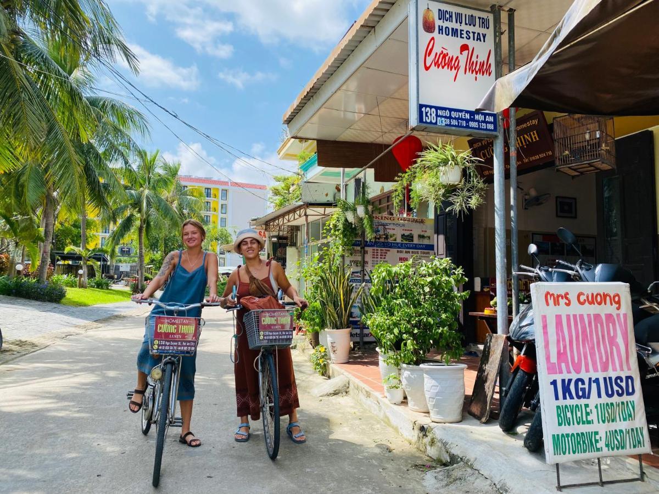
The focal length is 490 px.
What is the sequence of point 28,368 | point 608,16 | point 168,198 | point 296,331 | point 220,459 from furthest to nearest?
point 168,198, point 296,331, point 28,368, point 220,459, point 608,16

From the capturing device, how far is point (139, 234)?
2962cm

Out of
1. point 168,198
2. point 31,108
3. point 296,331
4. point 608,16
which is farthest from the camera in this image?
point 168,198

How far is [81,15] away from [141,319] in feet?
35.1

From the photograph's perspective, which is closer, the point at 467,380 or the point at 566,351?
the point at 566,351

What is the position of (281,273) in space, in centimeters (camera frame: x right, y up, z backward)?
(-43, -24, -441)

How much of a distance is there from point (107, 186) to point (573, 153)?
61.9 feet

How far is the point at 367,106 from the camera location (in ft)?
24.2

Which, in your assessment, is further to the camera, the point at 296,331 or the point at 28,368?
the point at 296,331

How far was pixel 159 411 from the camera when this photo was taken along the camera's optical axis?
3627 mm

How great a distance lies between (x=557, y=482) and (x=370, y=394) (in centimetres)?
257

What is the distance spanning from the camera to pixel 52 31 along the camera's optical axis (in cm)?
956

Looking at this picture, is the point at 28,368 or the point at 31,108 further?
the point at 31,108

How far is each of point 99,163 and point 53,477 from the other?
1658cm

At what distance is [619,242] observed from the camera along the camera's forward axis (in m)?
6.64

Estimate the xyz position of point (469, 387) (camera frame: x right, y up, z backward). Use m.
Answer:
(1.57, -1.57, -5.43)

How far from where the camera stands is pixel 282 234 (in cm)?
2053

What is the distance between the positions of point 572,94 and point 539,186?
5530 millimetres

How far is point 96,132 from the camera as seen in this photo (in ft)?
50.4

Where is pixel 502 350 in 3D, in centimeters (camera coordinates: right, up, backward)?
(151, -90, -422)

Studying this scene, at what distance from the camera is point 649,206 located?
6.15 metres

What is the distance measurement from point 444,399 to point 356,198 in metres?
4.61

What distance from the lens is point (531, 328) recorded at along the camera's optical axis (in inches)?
136
